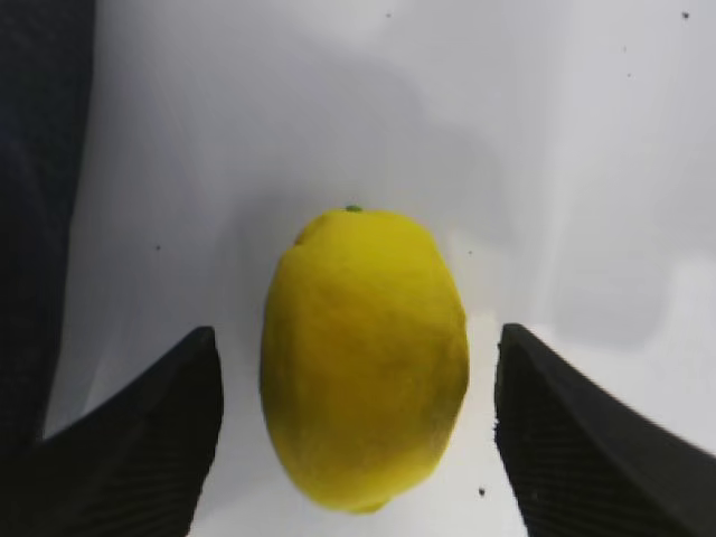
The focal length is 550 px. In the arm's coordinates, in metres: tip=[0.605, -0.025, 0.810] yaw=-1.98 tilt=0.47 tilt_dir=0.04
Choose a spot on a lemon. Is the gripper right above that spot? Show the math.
Lemon: at (364, 358)
Where the gripper would land: (355, 363)
Gap right in the image ~ 0.005 m
Gap up in the image ~ 0.004 m
Image right, in the arm's axes = (cos(yaw), sin(yaw)) = (cos(-1.98), sin(-1.98)) = (-0.398, -0.917)
Image up, in the arm's axes = (-sin(yaw), cos(yaw)) = (0.917, -0.398)
Move = gap right * image right + gap up * image up = 0.005 * (-0.398, -0.917) + 0.004 * (0.917, -0.398) = (0.002, -0.006) m
Target = tip + move = (0.605, -0.025) + (0.002, -0.006) = (0.607, -0.031) m
Distance to move = sqrt(0.002**2 + (-0.006)**2) = 0.006 m
Lined up (within 0.02 m)? 0.006 < 0.02, so yes
